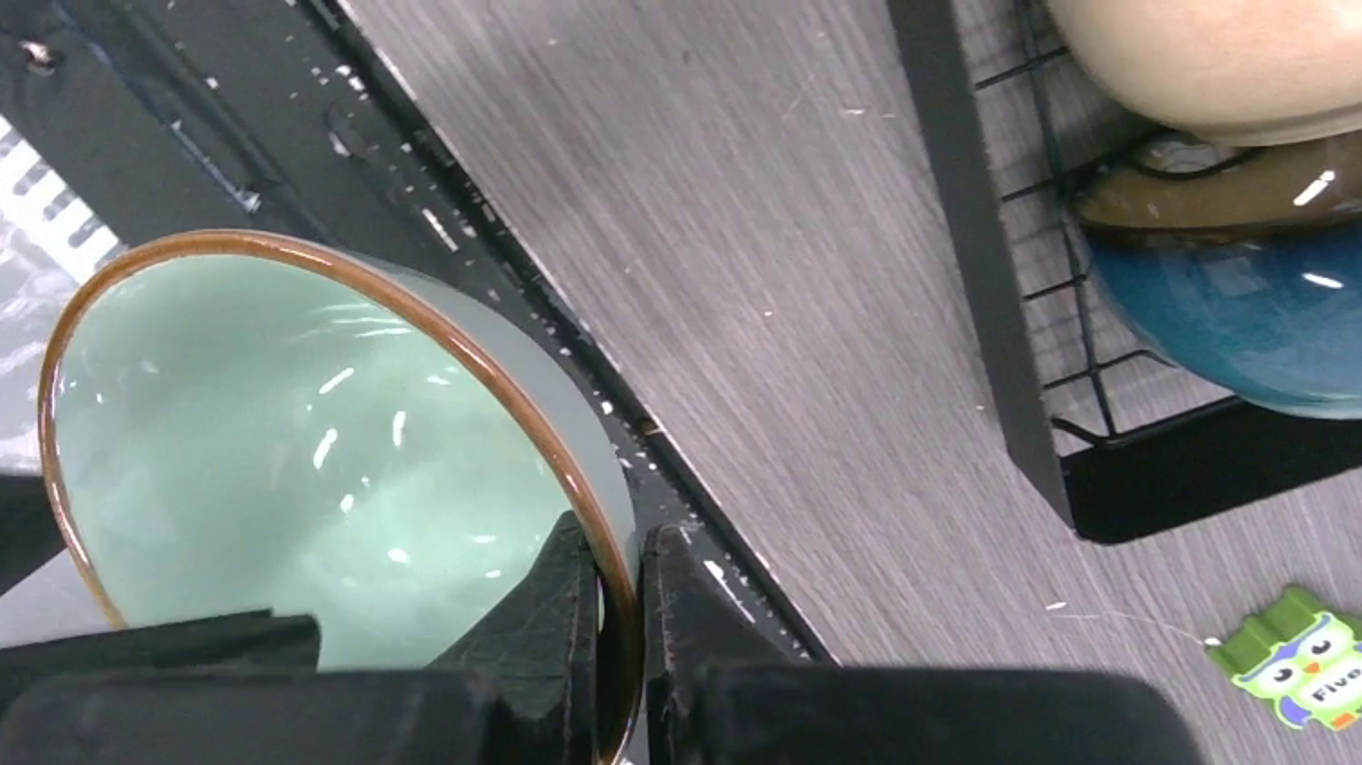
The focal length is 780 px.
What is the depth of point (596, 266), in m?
0.275
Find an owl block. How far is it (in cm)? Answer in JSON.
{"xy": [1306, 657], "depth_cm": 33.5}
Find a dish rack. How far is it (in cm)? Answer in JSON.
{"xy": [1142, 450], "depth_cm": 27.3}
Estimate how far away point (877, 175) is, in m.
0.261
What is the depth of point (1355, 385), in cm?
17.5
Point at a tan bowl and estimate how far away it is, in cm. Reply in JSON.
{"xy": [1260, 73], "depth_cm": 15.6}
